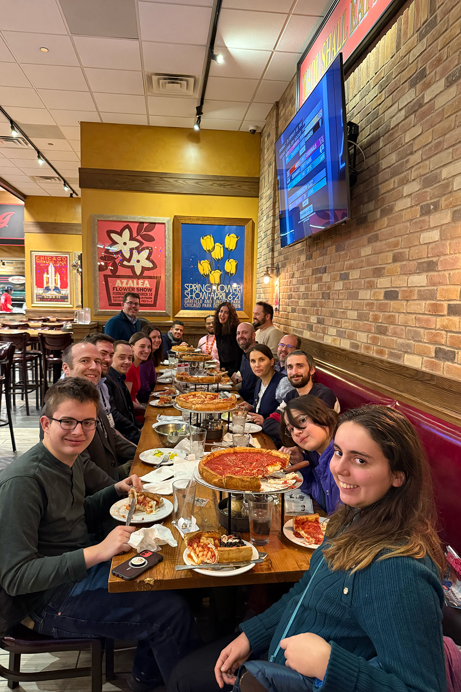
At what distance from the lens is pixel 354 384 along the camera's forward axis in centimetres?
292

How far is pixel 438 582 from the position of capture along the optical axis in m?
0.90

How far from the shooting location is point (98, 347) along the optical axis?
292cm

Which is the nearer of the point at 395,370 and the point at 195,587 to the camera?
the point at 195,587

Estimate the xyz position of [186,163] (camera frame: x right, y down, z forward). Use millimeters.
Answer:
(-657, -2749, 6453)

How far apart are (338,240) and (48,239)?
31.7ft

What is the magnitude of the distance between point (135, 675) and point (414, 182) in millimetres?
2637

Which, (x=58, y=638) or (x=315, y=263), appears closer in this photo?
(x=58, y=638)

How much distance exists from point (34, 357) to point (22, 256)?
6.82 m

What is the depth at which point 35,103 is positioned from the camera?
5.67 metres

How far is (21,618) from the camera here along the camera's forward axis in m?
1.40

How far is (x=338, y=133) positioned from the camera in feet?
9.50

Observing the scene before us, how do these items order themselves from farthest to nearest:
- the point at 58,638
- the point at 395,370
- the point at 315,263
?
the point at 315,263 > the point at 395,370 > the point at 58,638

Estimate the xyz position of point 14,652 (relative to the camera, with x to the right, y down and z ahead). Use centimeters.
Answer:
(-78, 110, 154)

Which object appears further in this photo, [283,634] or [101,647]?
[101,647]

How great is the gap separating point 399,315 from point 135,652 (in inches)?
84.1

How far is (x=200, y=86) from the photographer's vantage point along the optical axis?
5125mm

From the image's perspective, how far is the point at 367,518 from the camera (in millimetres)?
1049

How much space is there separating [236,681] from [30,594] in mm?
729

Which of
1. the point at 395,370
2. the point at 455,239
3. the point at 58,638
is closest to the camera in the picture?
the point at 58,638

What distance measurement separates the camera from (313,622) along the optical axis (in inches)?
41.4

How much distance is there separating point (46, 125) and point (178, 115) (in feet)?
6.87

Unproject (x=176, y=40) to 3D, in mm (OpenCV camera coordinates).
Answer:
(-523, -2974, 4176)
